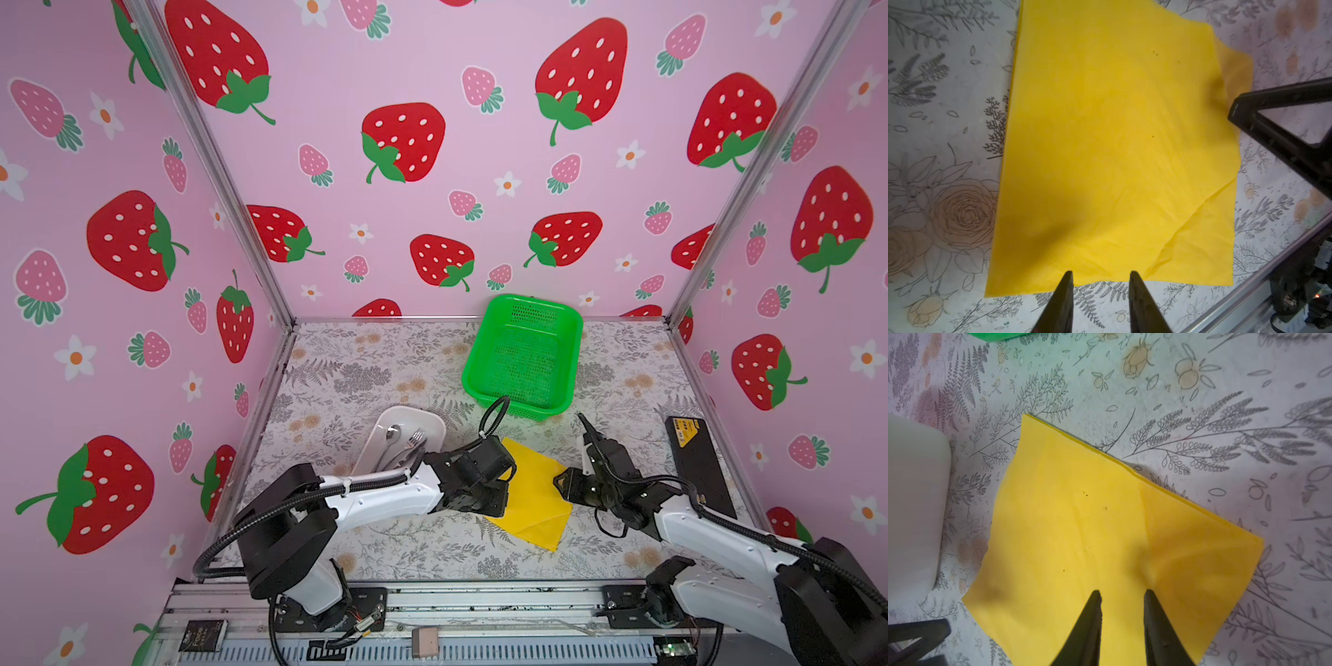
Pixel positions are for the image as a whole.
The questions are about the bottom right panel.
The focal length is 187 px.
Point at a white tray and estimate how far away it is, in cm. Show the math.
Pixel: (902, 505)
Edge pixels: (905, 418), (905, 605)
Size in the image = 605 - 418 = 187 px
Real size ≈ 20.9 cm
Depth = focal length · real size / size in the image = 187 · 20.9 / 187 = 20.9 cm
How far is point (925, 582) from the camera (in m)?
0.244
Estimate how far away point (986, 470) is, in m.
0.204
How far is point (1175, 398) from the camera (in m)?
0.109
